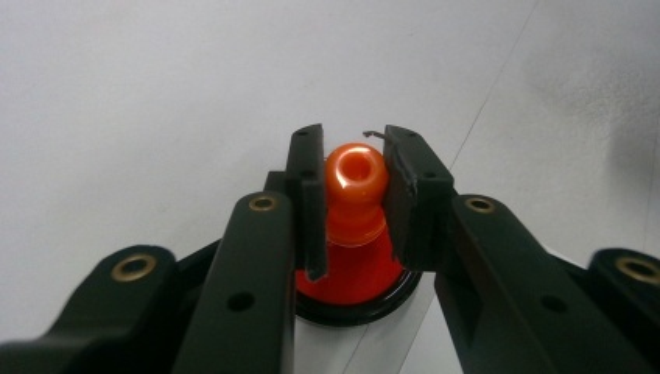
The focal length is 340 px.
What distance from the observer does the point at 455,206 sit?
73 millimetres

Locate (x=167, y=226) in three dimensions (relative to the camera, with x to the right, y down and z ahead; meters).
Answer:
(-0.066, 0.016, 0.136)

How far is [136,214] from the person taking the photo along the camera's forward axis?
13.7 cm

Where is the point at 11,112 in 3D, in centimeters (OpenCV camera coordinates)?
(-14.7, -3.4, 15.5)

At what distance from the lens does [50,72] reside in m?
0.17

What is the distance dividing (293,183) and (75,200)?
113 millimetres

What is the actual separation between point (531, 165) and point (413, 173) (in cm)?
12.3

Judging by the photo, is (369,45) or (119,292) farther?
(369,45)

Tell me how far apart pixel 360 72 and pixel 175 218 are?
0.410ft

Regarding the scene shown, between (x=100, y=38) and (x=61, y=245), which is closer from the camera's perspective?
(x=61, y=245)

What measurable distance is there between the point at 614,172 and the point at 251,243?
0.20 metres

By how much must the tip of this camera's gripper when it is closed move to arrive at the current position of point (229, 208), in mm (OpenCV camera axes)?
(-47, 13, 35)

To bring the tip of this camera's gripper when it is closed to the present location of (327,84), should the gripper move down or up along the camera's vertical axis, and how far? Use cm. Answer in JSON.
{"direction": "up", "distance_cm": 5.1}

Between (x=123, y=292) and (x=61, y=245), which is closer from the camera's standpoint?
(x=123, y=292)

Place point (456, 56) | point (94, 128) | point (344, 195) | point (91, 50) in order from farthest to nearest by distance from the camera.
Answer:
1. point (456, 56)
2. point (91, 50)
3. point (94, 128)
4. point (344, 195)

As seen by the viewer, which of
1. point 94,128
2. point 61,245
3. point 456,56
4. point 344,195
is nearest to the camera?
point 344,195

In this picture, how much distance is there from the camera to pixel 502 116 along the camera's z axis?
187 millimetres

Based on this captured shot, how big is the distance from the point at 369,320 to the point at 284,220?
6.4 cm

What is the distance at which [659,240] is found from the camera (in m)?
0.16

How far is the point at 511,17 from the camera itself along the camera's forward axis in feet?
0.78

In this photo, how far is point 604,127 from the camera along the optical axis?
19.1cm

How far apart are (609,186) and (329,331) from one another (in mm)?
158

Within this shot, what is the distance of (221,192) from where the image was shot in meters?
0.15

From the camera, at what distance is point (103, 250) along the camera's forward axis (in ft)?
0.42

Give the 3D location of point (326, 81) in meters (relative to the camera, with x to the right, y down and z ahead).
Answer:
(-0.002, -0.058, 0.186)

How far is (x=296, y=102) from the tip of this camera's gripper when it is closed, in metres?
0.08

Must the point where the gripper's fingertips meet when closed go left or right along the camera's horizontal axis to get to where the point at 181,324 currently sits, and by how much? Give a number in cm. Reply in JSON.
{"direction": "left", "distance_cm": 3.1}
